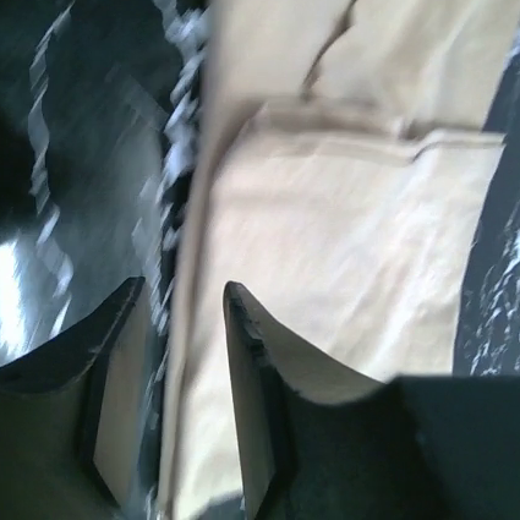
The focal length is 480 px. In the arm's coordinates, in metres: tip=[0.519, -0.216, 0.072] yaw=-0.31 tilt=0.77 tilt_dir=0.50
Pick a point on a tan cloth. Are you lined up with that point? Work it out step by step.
Tan cloth: at (405, 18)
Spot straight below the gripper: (111, 241)
Offset right in the image ≈ 0.152 m
Offset up in the image ≈ 0.091 m
Image right, in the arm's axes = (cos(yaw), sin(yaw)) = (cos(-0.31), sin(-0.31)) = (0.952, -0.305)
Image up, in the arm's axes = (-sin(yaw), cos(yaw)) = (0.305, 0.952)
Move = offset right × image right + offset up × image up = 0.152 × (0.952, -0.305) + 0.091 × (0.305, 0.952) = (0.172, 0.040) m
Target = tip + move = (0.519, -0.216) + (0.172, 0.040) = (0.691, -0.176) m
Distance to move = √(0.172² + 0.040²) = 0.177 m
Lined up (within 0.02 m)? 0.177 ≥ 0.02, so no
